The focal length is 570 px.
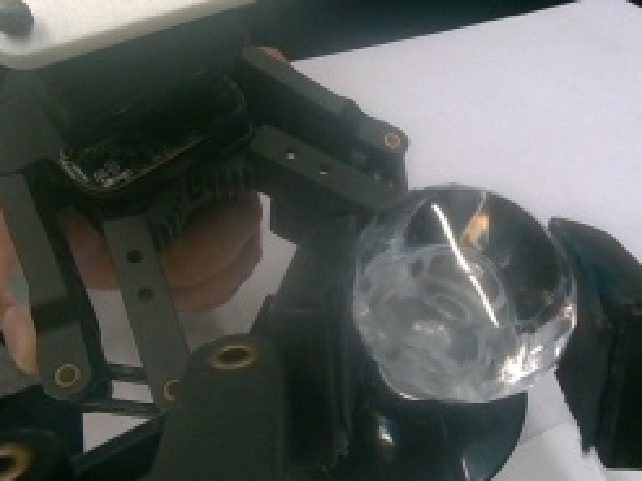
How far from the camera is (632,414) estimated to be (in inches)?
2.81

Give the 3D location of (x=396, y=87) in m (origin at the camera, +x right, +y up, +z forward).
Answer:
(0.057, 0.115, 0.422)

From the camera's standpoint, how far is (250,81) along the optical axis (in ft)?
0.536

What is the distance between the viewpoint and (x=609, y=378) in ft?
0.240

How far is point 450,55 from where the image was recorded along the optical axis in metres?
0.452

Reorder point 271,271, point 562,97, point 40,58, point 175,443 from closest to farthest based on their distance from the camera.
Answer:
point 175,443
point 40,58
point 271,271
point 562,97

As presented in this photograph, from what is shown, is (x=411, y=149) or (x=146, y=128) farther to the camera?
(x=411, y=149)

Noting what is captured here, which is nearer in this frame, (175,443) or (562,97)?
(175,443)

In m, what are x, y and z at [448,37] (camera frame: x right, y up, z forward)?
(0.111, 0.176, 0.481)

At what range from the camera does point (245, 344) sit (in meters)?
0.074

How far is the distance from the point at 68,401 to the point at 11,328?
0.027 meters

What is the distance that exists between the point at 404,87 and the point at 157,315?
13.02 inches

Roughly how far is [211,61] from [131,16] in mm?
40

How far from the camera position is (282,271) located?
29.3cm

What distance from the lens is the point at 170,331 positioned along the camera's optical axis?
13.3cm

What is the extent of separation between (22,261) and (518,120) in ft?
1.052

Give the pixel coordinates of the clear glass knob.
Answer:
[463, 292]

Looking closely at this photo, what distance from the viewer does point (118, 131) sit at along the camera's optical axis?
0.481 feet
